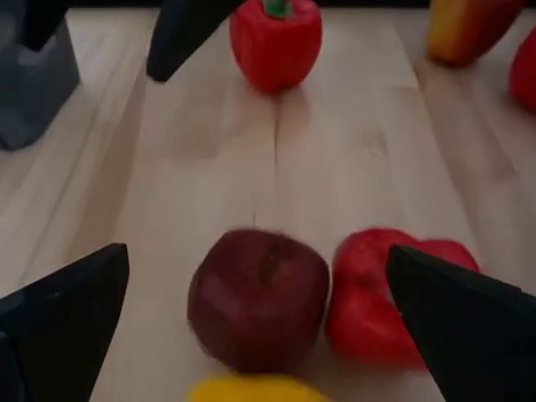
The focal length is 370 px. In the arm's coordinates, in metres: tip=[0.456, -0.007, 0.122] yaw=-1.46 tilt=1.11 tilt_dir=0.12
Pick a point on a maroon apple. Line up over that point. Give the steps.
Maroon apple: at (259, 286)
Going straight down, the gripper lands at: (259, 334)
Gap right in the image ≈ 0.000 m
Gap up in the image ≈ 0.018 m
Image right, in the arm's axes = (cos(yaw), sin(yaw)) = (cos(-1.46), sin(-1.46)) = (0.111, -0.994)
Image up, in the arm's axes = (-sin(yaw), cos(yaw)) = (0.994, 0.111)
Move = gap right * image right + gap up * image up = 0.000 * (0.111, -0.994) + 0.018 * (0.994, 0.111) = (0.018, 0.002) m
New position = tip + move = (0.456, -0.007) + (0.018, 0.002) = (0.474, -0.005) m
Distance to move = sqrt(0.018^2 + 0.002^2) = 0.018 m
Already lined up (within 0.02 m)? 0.018 < 0.02, so yes
